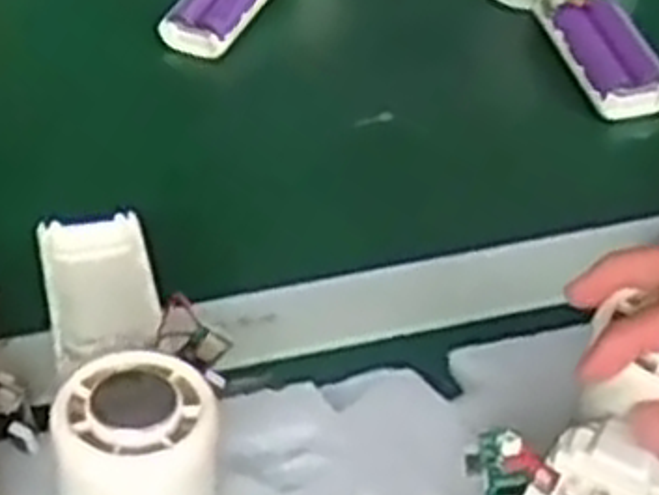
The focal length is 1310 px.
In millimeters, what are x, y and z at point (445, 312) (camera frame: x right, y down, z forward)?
(49, 28, 577)

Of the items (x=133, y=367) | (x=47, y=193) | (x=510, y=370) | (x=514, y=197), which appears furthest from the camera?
(x=47, y=193)

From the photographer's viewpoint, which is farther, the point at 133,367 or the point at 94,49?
the point at 94,49

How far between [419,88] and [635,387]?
281 millimetres

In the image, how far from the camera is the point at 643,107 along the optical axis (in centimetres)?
67.9

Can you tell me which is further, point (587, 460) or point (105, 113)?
point (105, 113)

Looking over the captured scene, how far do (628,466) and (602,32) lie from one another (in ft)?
0.992

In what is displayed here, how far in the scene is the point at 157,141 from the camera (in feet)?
2.244

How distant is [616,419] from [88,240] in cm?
22.7

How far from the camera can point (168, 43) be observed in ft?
2.381

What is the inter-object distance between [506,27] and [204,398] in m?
0.377

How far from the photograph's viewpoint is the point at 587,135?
67.4cm

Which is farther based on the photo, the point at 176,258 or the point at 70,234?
the point at 176,258

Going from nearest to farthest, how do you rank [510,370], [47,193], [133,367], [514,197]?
[133,367] → [510,370] → [514,197] → [47,193]

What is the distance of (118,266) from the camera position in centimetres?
54.6

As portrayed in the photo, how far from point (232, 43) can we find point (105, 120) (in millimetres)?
86

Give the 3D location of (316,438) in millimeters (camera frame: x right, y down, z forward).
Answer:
(-5, 71, 503)

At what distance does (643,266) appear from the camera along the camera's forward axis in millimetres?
479

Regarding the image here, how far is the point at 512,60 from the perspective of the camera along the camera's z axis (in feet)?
2.358

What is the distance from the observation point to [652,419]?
456mm

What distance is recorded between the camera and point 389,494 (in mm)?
487

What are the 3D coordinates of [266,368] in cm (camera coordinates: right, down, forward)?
(-2.6, 4.9, 54.0)

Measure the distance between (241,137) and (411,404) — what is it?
21.9cm
